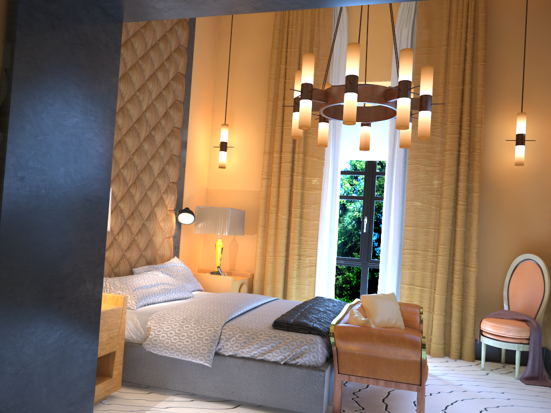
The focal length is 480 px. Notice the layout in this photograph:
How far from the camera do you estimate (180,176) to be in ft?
17.2

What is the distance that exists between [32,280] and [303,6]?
1.48 m

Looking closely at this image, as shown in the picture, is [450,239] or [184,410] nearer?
[184,410]

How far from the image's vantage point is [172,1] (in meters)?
1.94

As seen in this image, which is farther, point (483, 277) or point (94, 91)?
point (483, 277)

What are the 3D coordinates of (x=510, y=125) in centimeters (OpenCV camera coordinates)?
(249, -97, 507)

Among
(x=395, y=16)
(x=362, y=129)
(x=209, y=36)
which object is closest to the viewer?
(x=362, y=129)

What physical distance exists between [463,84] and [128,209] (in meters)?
3.64

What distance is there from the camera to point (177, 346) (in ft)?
10.6

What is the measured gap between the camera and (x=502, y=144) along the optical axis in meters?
5.08

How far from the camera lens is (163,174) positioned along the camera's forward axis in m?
4.83

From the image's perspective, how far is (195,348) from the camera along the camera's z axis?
10.6ft

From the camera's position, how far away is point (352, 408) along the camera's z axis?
3.31 meters

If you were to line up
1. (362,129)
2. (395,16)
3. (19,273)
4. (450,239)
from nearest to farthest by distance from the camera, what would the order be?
(19,273) < (362,129) < (450,239) < (395,16)

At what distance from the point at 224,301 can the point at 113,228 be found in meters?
1.17

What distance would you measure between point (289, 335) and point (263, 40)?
406 cm

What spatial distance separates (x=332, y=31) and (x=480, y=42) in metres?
1.62

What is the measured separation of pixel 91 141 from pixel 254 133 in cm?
397

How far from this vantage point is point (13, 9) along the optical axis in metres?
1.62

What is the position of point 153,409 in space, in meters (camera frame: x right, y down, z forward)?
(-0.79, 1.24, 3.07)

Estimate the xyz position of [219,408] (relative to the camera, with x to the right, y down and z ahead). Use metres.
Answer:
(-0.37, 1.27, 3.16)

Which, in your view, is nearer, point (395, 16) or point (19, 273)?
point (19, 273)

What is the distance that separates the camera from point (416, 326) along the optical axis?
4.43 meters
